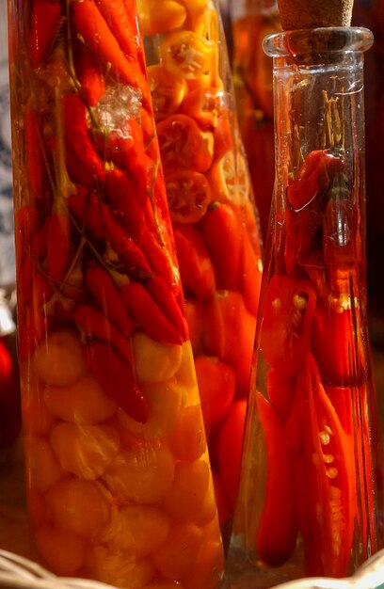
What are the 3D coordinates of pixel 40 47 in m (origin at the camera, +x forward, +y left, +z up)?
(0.34, 0.07, 0.11)

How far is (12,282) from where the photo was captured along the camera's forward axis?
0.65 metres

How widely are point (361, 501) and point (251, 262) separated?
0.47 feet

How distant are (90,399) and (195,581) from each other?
0.37 feet

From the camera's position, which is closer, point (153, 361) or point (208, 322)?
point (153, 361)

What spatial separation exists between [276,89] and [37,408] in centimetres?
19

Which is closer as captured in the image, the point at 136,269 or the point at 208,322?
the point at 136,269

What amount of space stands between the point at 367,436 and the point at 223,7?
42 cm

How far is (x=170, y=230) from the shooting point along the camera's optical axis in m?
0.37

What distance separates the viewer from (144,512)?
367mm

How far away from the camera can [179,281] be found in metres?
0.37

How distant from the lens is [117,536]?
366mm

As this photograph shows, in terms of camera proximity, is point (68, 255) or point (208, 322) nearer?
point (68, 255)

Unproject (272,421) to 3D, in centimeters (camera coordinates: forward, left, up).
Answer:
(39, -4, -6)

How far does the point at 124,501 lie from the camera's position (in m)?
0.36

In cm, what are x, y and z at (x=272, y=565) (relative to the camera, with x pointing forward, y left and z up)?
(40, -4, -14)

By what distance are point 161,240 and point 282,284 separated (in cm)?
6

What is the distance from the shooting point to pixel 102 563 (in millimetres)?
370

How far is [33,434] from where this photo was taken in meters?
0.37

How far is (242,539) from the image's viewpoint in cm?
41

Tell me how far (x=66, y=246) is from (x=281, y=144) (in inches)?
4.5
